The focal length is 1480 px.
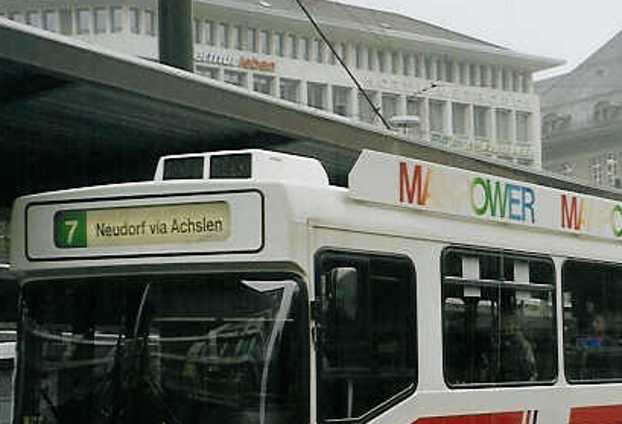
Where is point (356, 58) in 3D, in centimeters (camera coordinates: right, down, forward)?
(210, -703, 6842)

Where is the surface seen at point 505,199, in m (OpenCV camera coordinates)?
(1.46, -0.09, 11.10)

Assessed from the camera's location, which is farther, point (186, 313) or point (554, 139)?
point (554, 139)

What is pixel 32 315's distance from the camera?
31.6 ft

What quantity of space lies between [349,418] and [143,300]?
1446 millimetres

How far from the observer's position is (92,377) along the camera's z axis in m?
9.26

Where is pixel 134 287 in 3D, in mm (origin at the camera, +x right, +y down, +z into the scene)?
(-1075, 467, 9195)

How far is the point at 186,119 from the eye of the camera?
42.4 ft

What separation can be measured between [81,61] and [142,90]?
0.66 m

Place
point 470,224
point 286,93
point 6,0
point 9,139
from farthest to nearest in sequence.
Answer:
1. point 286,93
2. point 6,0
3. point 9,139
4. point 470,224

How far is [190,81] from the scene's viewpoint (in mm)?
11701

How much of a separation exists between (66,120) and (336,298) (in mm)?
4626

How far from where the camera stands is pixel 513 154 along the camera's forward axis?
2676 inches

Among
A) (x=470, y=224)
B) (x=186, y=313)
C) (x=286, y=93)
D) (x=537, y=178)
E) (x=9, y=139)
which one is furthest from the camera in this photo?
(x=286, y=93)

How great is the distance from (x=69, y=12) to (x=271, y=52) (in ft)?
37.6

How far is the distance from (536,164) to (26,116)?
60.2 meters

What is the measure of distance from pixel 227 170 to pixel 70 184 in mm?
7483

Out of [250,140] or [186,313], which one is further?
[250,140]

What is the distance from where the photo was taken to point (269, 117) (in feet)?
42.3

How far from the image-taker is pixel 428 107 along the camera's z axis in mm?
69653

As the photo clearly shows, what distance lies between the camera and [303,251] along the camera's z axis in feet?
29.1

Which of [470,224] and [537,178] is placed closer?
[470,224]

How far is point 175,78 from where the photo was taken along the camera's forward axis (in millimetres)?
11569
